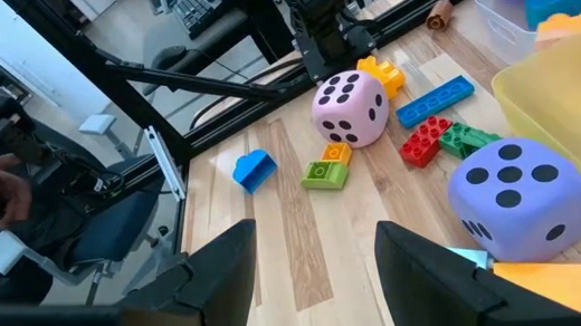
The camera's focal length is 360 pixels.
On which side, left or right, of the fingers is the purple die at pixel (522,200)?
right
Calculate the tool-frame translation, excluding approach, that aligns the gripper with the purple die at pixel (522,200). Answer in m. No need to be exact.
0.17 right, 0.06 down
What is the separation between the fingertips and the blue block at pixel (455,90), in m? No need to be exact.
0.43
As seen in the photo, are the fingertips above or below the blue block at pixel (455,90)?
below
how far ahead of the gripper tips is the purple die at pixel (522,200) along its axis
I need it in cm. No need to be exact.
15
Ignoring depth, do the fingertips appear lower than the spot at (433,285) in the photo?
no
